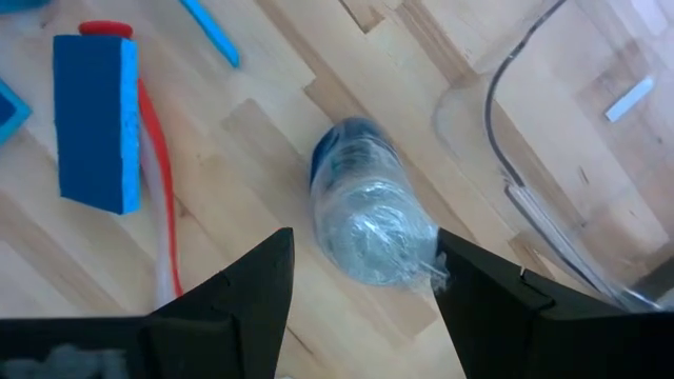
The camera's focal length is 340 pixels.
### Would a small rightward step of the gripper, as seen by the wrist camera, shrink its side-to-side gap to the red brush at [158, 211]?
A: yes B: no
B: no

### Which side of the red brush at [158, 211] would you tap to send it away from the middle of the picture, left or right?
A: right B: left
A: right

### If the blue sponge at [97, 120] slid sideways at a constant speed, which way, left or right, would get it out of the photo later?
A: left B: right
B: right

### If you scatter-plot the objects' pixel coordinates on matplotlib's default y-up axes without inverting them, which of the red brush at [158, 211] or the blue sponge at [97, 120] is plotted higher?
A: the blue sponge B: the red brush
B: the red brush

